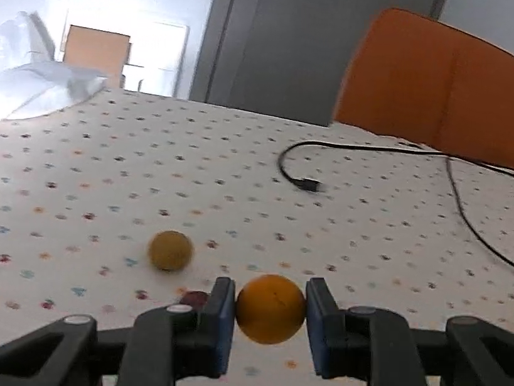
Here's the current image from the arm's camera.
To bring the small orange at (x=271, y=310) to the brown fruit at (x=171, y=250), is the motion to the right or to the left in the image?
Left

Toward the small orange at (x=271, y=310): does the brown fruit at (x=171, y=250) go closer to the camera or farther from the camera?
Closer

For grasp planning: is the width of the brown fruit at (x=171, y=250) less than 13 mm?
No

